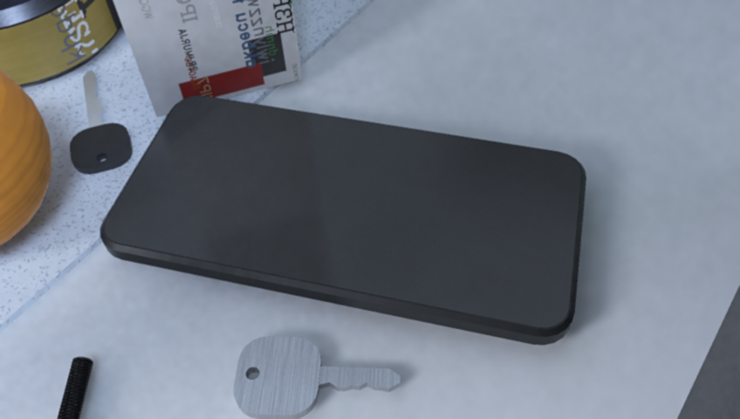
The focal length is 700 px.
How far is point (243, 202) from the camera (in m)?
0.230
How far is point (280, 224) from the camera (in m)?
0.224
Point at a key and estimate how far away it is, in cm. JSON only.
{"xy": [295, 378], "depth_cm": 19.9}
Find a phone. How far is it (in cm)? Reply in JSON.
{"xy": [359, 216], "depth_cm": 22.4}
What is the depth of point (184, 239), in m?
0.221
